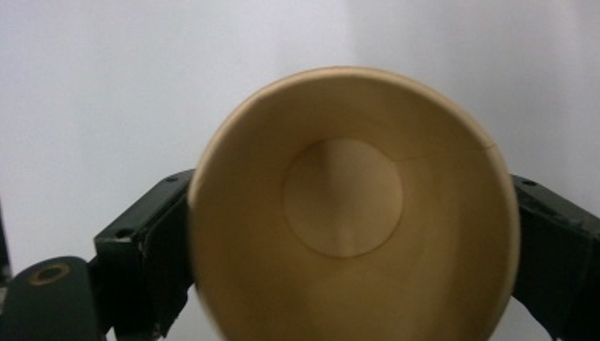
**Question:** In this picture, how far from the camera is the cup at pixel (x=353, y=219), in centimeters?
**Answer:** about 15.0 cm

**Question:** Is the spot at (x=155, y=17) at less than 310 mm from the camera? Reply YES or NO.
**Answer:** YES

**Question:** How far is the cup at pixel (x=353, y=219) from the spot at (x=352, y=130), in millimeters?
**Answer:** about 48 mm

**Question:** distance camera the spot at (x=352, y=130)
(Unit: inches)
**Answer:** about 4.7 in

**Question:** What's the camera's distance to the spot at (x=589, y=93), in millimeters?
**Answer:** about 138 mm

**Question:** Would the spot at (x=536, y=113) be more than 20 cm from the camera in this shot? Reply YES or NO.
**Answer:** NO

